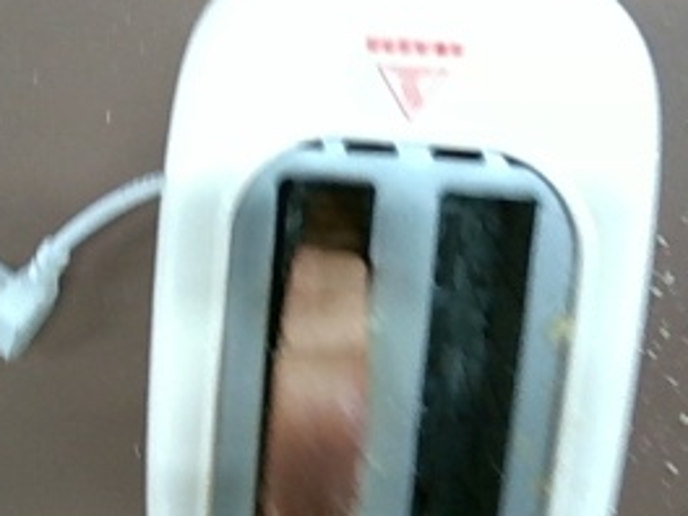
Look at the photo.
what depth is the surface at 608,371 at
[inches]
10.4 inches
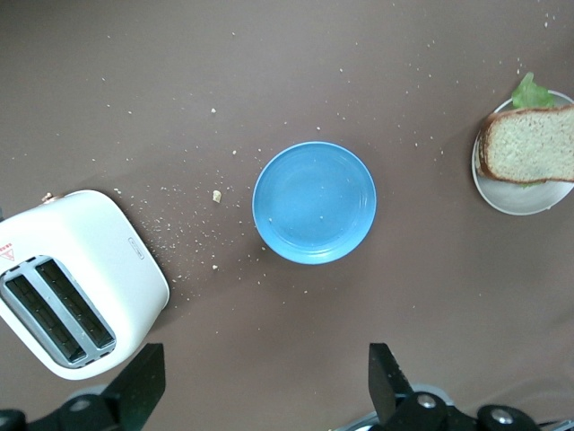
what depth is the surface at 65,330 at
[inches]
17.4 inches
